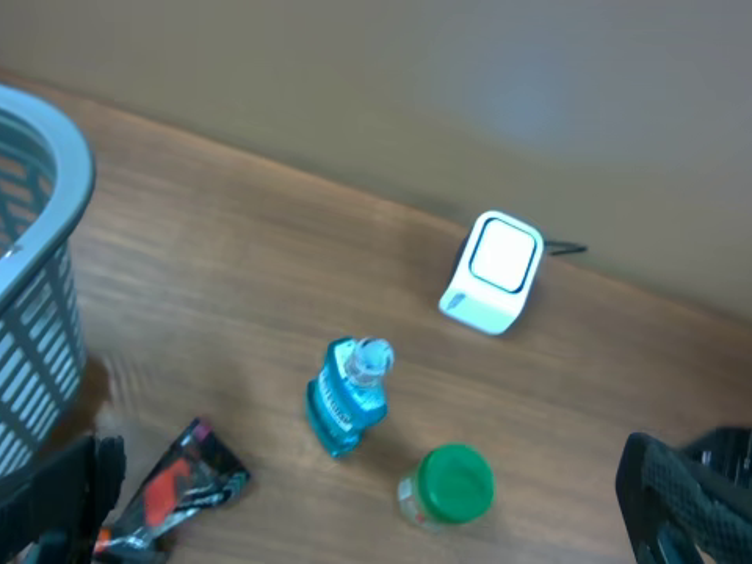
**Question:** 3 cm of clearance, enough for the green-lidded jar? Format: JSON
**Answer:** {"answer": false}

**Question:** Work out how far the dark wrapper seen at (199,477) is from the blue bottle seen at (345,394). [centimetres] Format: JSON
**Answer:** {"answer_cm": 16.2}

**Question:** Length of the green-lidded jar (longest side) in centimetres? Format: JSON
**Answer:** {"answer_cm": 9.4}

